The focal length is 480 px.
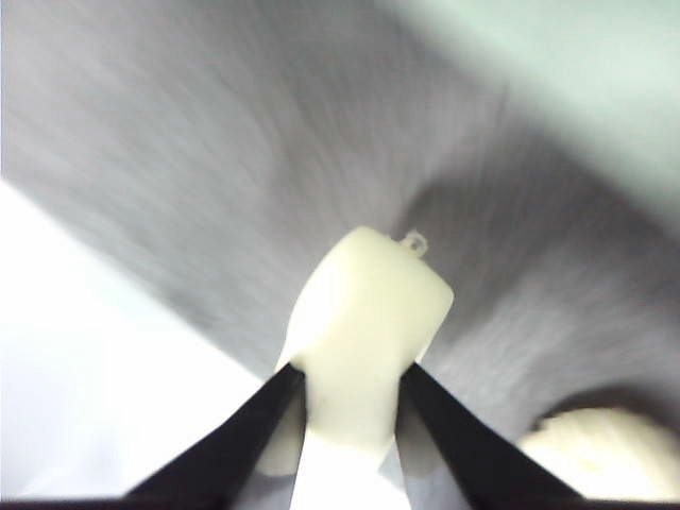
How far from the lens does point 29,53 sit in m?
0.180

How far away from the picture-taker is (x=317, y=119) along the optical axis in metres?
0.158

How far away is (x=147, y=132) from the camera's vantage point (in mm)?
177

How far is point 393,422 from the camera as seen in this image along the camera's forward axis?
0.110 meters

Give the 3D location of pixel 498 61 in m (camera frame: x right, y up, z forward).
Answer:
(0.042, 0.054, 0.135)

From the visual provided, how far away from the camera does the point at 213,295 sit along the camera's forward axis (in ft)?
0.633

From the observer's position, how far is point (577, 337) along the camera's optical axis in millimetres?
158

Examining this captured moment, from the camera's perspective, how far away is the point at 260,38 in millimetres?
155

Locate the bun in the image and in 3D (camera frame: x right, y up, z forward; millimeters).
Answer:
(361,329), at (3, -17, 109)

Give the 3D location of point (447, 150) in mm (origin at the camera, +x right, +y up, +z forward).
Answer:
(31, 32, 149)

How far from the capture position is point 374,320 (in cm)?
11.0

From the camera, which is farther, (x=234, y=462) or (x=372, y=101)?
(x=372, y=101)

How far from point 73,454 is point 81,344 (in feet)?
0.218

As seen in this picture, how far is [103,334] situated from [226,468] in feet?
0.552

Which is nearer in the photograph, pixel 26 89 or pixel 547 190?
pixel 547 190

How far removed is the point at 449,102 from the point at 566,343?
0.087 meters

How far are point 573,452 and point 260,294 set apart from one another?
120 mm

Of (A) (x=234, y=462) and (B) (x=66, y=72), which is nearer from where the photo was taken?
(A) (x=234, y=462)
